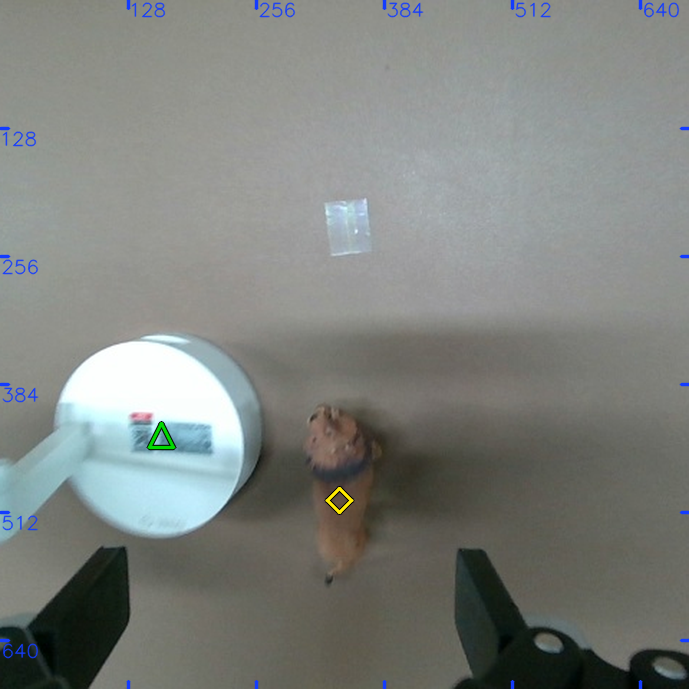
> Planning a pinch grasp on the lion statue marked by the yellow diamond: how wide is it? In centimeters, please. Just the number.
3.3
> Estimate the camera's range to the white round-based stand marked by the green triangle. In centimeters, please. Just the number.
32.9
